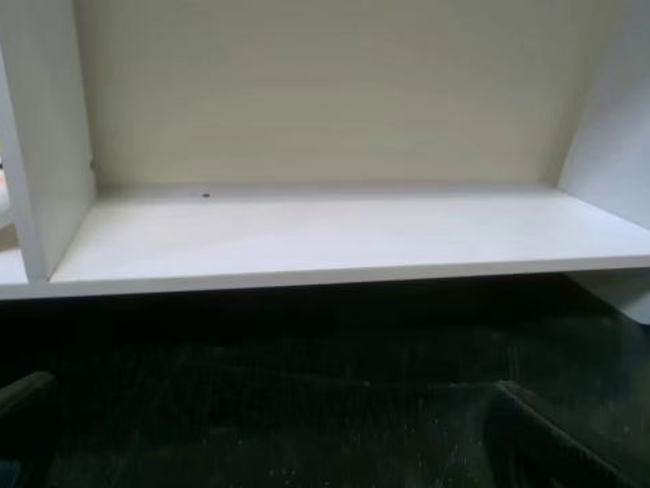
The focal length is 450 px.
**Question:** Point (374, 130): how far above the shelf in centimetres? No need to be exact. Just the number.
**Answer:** 6

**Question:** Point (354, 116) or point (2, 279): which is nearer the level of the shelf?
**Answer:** point (2, 279)

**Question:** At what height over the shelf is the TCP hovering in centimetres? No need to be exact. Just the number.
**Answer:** 9

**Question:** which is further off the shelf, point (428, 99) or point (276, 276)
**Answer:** point (428, 99)

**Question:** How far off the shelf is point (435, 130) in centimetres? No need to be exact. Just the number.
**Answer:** 6

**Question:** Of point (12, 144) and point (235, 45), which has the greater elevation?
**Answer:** point (235, 45)

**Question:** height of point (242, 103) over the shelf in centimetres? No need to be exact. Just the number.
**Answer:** 9

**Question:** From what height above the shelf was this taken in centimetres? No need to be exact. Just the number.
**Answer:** 16

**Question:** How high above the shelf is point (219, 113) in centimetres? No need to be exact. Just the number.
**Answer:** 8

